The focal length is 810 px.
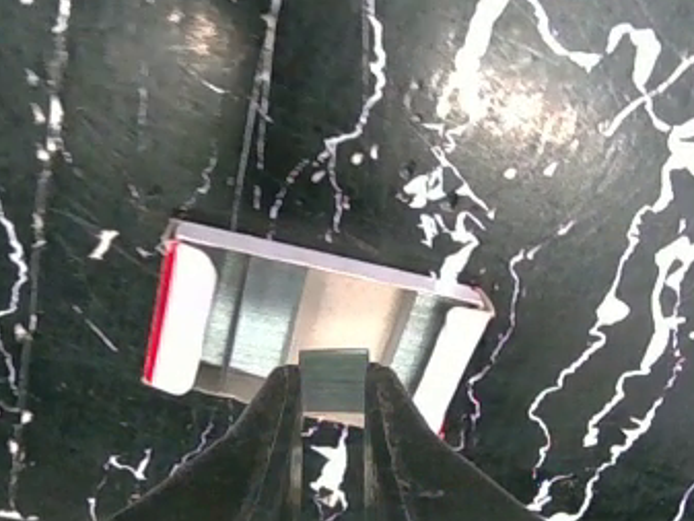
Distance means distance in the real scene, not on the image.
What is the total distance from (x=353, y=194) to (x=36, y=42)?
6.8cm

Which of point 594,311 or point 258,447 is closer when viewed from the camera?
point 258,447

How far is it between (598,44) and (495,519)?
0.347ft

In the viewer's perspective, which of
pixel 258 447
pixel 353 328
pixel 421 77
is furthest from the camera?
pixel 353 328

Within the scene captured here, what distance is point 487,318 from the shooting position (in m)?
0.173

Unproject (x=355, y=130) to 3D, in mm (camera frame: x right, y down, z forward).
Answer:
(2, -26, 163)

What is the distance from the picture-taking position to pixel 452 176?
0.551 ft

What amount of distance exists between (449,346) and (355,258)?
28 millimetres

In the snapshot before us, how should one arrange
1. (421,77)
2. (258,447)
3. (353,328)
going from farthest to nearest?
(353,328) → (421,77) → (258,447)

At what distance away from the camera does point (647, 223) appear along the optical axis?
174 millimetres

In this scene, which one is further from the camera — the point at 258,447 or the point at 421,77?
the point at 421,77

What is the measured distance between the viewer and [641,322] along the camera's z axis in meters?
0.186

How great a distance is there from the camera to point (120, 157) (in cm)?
16.5

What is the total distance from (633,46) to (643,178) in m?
0.028

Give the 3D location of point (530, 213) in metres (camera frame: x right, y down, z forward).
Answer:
(0.039, -0.010, 0.173)

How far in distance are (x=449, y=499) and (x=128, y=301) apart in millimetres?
114

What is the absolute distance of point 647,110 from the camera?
162 mm

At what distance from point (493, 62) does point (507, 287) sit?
0.051 m

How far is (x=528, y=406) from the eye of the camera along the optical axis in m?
0.198

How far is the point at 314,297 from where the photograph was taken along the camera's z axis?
17.5cm

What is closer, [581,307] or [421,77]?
[421,77]

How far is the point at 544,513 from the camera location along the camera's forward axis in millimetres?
217

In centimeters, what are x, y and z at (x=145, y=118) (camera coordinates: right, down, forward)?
(-4.0, -2.8, 16.1)
